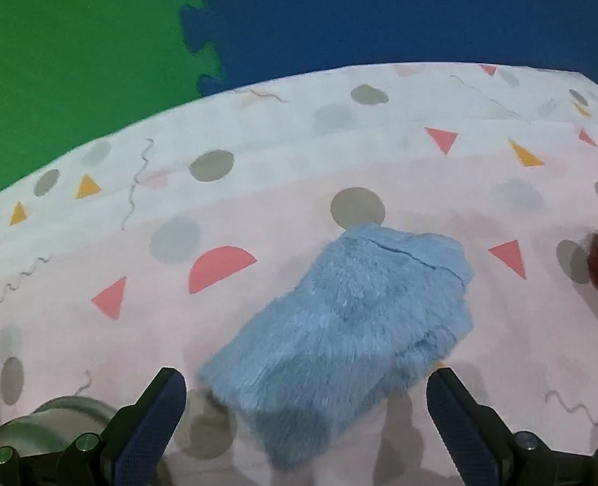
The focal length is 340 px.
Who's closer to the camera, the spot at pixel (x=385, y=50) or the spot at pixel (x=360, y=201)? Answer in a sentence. Weighing the spot at pixel (x=385, y=50) against the spot at pixel (x=360, y=201) for camera distance, the nearer is the spot at pixel (x=360, y=201).
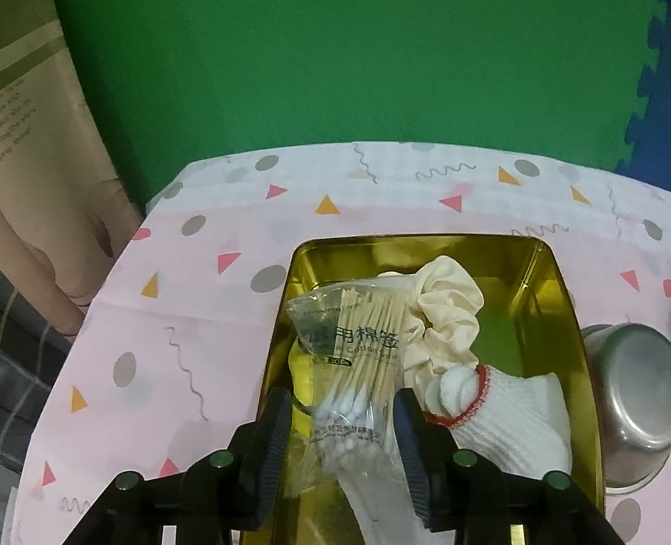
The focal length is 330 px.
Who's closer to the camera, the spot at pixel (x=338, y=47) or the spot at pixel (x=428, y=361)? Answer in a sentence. Weighing the spot at pixel (x=338, y=47) against the spot at pixel (x=428, y=361) for camera distance, the nearer is the spot at pixel (x=428, y=361).
